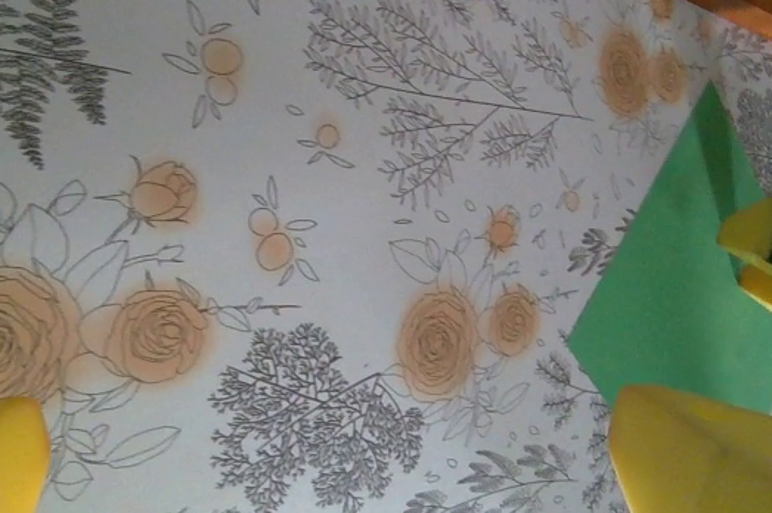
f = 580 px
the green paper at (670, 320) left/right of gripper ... Right.
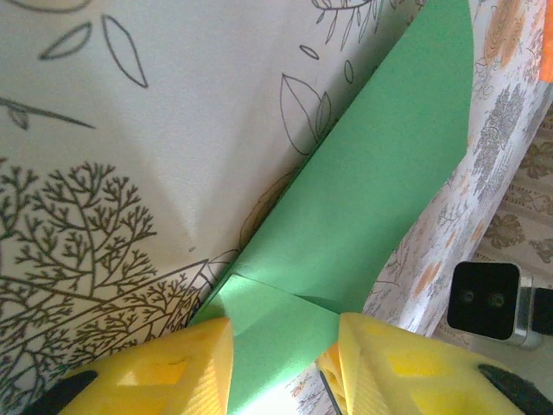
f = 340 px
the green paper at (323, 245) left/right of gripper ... Right.
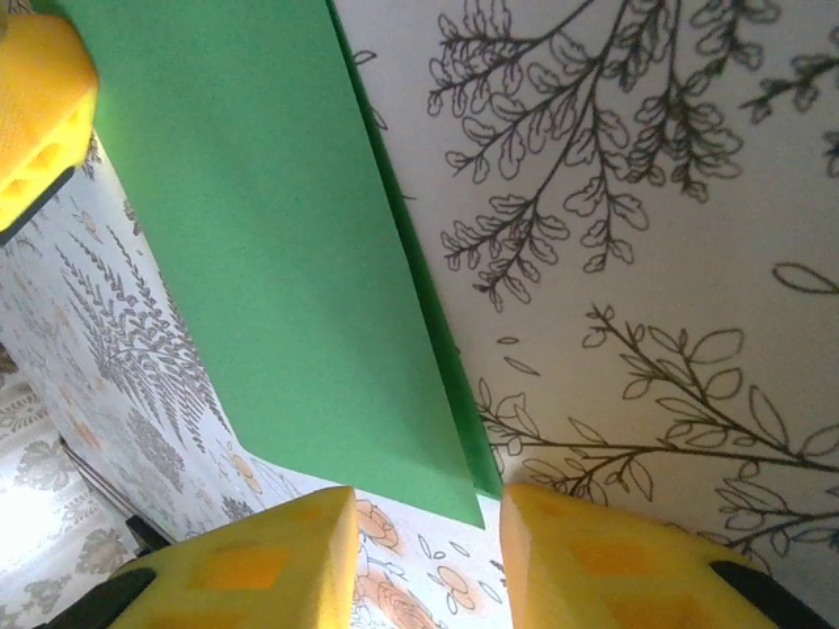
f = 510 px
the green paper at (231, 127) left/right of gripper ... Left.
